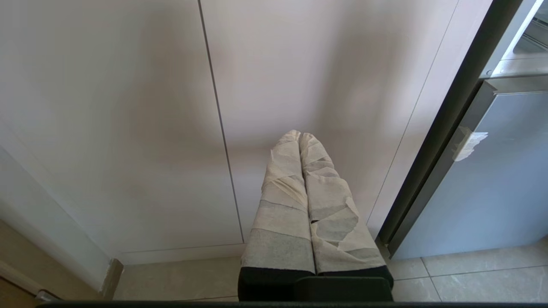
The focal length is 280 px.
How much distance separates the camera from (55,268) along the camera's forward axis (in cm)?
74.3

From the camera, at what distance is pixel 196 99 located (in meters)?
0.60

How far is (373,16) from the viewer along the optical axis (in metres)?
0.51

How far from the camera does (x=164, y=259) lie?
1.07 m

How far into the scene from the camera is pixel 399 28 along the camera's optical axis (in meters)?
0.53

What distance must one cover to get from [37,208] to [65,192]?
6.8 centimetres

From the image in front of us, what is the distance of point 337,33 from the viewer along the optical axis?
1.730 feet

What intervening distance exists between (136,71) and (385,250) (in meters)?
1.07

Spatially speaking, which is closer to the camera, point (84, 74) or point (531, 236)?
point (84, 74)

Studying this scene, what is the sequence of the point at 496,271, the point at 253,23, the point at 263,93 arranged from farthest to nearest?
the point at 496,271
the point at 263,93
the point at 253,23

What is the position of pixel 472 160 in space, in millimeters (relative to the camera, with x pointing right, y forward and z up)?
(503, 708, -14)

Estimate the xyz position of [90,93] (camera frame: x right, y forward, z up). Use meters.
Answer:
(-0.364, 0.560, 0.122)

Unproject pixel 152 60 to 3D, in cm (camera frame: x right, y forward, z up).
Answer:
(-22.7, 52.8, 17.8)

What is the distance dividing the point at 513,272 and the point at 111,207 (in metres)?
1.47

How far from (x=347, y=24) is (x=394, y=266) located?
964mm

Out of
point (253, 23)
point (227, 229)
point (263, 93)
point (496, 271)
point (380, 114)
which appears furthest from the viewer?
point (496, 271)

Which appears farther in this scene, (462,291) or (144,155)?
(462,291)

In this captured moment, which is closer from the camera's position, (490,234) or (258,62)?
(258,62)

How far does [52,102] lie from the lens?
1.848 feet

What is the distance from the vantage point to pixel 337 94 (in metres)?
0.62

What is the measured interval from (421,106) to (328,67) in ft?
0.90

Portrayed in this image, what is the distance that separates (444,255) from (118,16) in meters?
1.33

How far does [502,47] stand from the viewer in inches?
22.40
